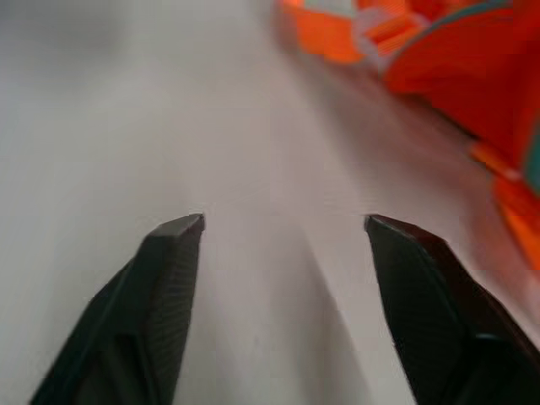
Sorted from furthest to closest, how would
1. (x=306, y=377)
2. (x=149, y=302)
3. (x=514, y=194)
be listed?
(x=514, y=194), (x=306, y=377), (x=149, y=302)

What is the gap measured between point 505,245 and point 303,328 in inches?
4.56

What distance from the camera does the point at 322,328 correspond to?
0.123 m

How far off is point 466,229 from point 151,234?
0.154 meters

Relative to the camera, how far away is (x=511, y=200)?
157 mm

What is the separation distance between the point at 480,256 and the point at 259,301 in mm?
112

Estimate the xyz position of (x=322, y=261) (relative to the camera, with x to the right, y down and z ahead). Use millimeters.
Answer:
(23, 25, 137)

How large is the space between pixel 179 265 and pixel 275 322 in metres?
0.064

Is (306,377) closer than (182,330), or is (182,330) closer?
(182,330)

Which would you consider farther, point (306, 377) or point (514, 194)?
point (514, 194)

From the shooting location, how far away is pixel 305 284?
0.132 metres

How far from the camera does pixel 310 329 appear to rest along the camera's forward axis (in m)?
0.123

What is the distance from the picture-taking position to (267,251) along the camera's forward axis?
0.139 m

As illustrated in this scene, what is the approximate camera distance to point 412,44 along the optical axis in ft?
0.528

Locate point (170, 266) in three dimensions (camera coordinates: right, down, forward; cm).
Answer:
(-1.9, 1.3, 6.8)

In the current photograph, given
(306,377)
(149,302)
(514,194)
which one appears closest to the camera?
(149,302)

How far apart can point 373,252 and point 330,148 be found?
3.66 inches

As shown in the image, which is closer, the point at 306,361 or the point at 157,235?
the point at 157,235

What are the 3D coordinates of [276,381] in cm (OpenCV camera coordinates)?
(0.4, 6.1, 11.3)

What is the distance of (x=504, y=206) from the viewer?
159 mm

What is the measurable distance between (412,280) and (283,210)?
0.082 metres

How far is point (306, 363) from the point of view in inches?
4.57

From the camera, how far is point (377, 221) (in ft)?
0.310
